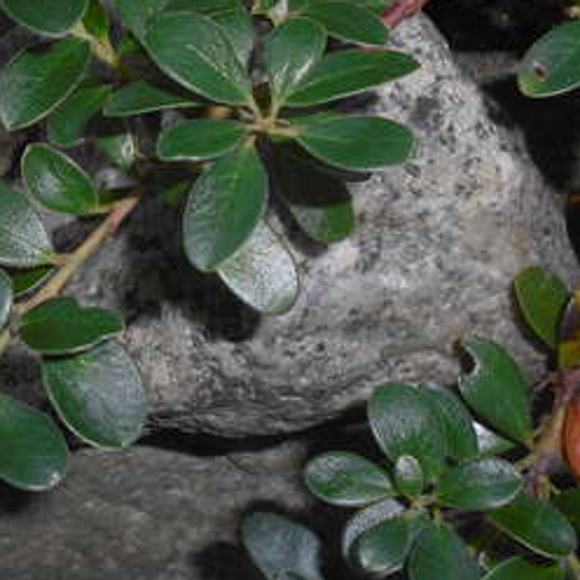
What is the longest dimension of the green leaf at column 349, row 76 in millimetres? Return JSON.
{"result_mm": 21}
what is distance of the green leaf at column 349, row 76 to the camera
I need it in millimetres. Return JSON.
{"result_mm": 300}
